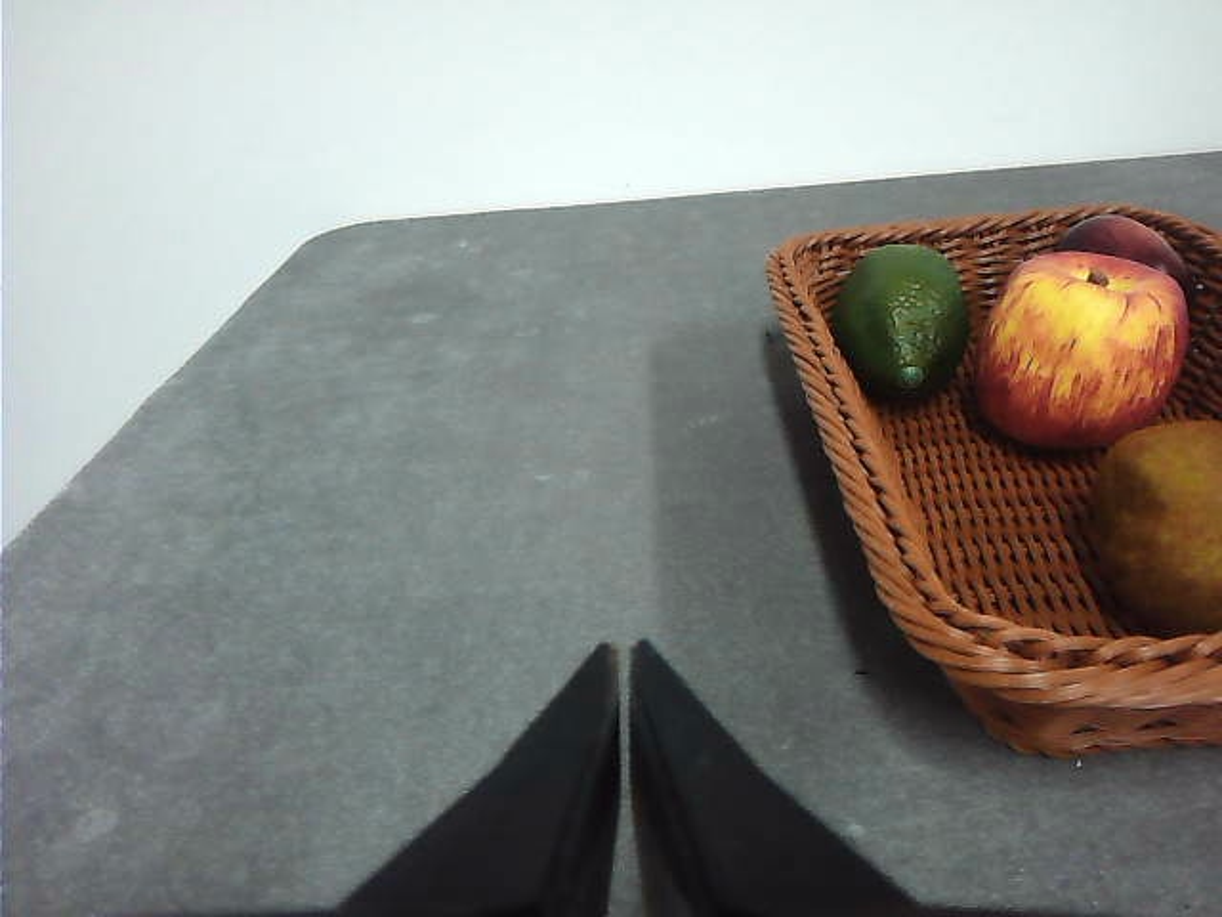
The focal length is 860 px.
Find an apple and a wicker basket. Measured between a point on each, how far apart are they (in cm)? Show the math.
Apple: pixel (1083, 335), depth ≈ 30.2 cm
Wicker basket: pixel (969, 516), depth ≈ 31.3 cm
Gap in the image plane ≈ 7.3 cm
Depth gap = 31.3 - 30.2 = 1.1 cm
Distance = √(gap in the image plane² + depth gap²) = √(7.3² + 1.1²) = 7.4 cm
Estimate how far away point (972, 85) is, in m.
0.66
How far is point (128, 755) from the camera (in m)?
0.27
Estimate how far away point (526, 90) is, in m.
0.66
